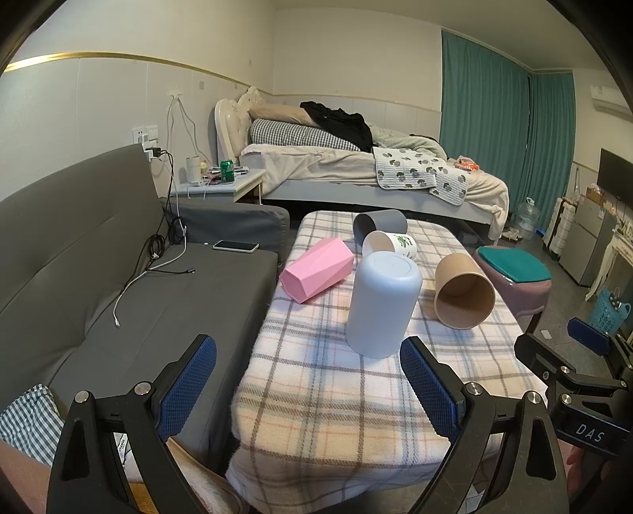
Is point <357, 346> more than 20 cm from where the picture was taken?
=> Yes.
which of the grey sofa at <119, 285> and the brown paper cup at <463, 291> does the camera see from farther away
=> Looks like the grey sofa.
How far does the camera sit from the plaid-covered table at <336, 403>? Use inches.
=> Around 8 in.
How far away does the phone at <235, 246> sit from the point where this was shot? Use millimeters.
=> Roughly 869 mm from the viewpoint.
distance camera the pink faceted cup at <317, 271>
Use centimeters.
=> 32 cm from the camera.
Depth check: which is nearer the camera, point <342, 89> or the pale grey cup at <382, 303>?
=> Closer: the pale grey cup at <382, 303>
